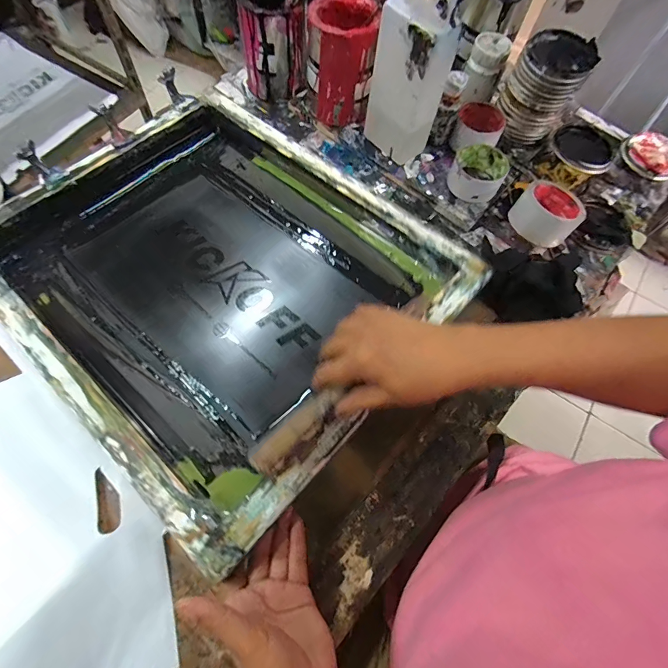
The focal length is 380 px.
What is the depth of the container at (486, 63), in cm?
63.9
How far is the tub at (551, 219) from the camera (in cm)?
57.1
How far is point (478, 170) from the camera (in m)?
0.575
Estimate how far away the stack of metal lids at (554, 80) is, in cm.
60.5
